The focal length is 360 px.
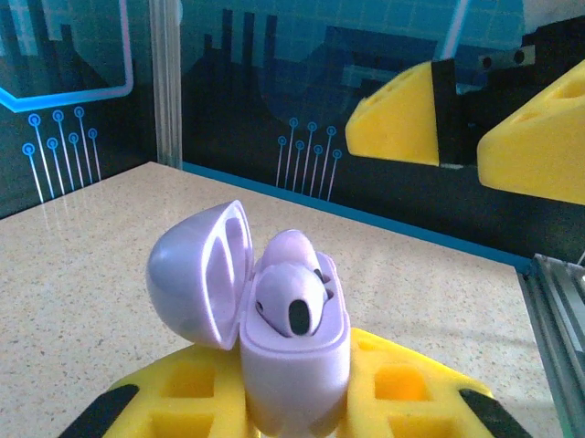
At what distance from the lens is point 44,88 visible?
51.0cm

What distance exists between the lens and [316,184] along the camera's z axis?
69.3cm

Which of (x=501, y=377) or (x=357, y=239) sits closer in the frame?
(x=501, y=377)

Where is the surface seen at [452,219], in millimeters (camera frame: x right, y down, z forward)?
(278, 2, 618)

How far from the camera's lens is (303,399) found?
0.191ft

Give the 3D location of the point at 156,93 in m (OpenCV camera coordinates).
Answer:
(-0.271, -0.250, 0.706)

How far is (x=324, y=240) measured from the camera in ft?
1.817

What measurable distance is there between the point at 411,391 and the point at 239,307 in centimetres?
3.7

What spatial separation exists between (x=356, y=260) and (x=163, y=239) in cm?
46.9

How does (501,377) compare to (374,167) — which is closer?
(501,377)

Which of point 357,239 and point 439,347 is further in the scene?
point 357,239

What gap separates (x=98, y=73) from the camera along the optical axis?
0.584 m

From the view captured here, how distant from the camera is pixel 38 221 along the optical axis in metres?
0.505

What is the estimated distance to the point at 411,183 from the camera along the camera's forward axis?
62.1cm

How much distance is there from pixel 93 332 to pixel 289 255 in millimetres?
346

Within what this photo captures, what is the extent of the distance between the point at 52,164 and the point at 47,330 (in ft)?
1.037

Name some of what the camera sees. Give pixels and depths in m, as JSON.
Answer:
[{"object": "lavender charging case", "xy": [294, 356], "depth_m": 0.056}]

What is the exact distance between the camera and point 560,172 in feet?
0.310
